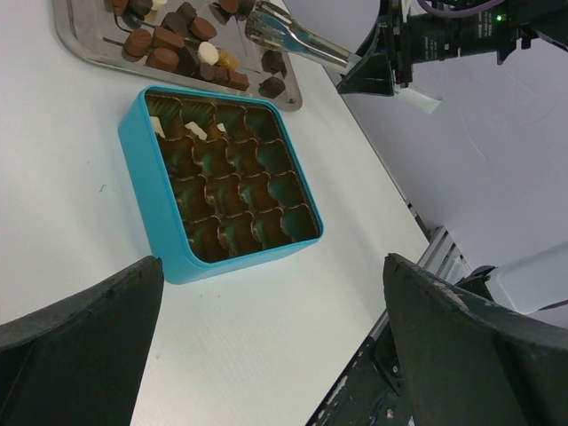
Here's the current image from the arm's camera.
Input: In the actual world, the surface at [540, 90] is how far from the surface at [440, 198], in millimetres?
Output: 251 mm or so.
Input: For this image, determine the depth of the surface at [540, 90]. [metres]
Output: It's about 0.624 m away.
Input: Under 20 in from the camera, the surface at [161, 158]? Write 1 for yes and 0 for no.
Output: 1
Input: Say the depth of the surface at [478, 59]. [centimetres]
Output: That's 65.4 cm.
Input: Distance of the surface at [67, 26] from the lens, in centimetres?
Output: Depth: 37.8 cm.
